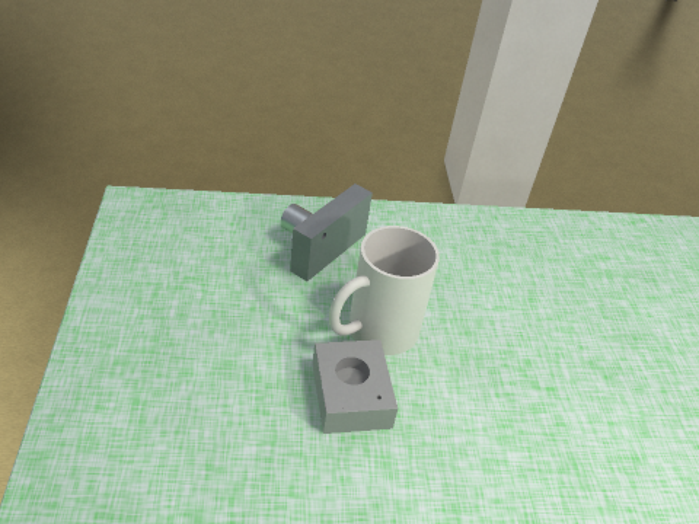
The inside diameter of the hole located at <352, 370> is 0.031 meters.
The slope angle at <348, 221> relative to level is 89°.
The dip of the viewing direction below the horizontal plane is 43°.
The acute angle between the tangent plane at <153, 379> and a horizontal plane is 0°.
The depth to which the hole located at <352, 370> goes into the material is 0.015 meters.
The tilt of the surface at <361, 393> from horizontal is 0°.
